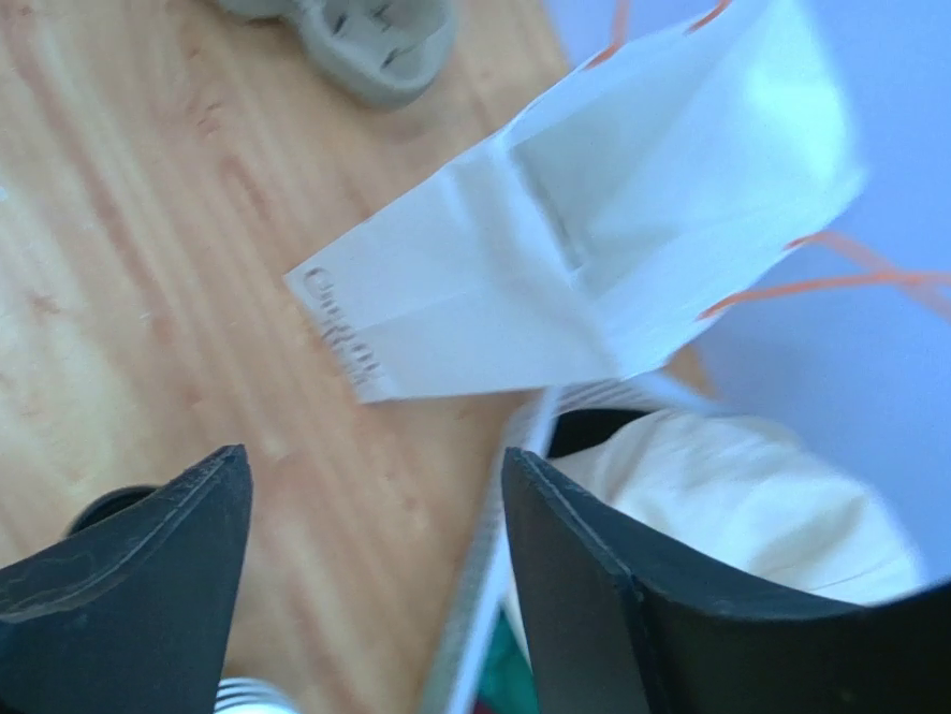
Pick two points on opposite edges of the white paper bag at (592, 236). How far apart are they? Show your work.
Actual span ≈ 34.0 cm
Opposite edges: (362, 400), (830, 67)
Span in pixels = sqrt((830 - 362)^2 + (400 - 67)^2) = 574 px
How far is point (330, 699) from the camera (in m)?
0.493
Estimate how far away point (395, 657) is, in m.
0.516
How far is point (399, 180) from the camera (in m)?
0.552
